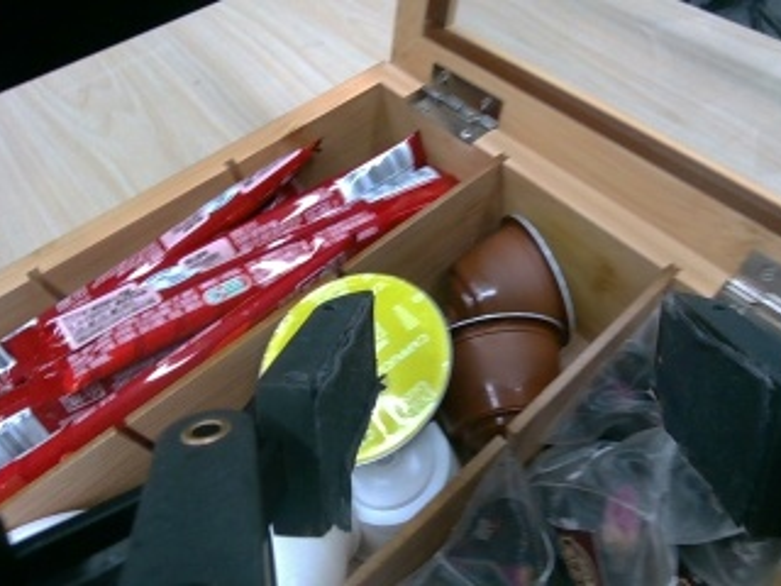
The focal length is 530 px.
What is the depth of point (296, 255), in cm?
16.8
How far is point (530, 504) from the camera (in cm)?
13.3
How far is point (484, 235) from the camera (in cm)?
20.2
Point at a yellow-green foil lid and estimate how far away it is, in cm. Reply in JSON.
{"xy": [411, 333], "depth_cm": 14.1}
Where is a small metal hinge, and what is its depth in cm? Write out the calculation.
Pixel: (450, 98)
Edge pixels: (447, 125), (472, 83)
Size in pixels = sqrt((472 - 447)^2 + (125 - 83)^2) = 49 px
Actual size: about 1.8 cm
Depth = focal length * actual size / size in pixels = 530 * 1.8 / 49 = 19.5 cm
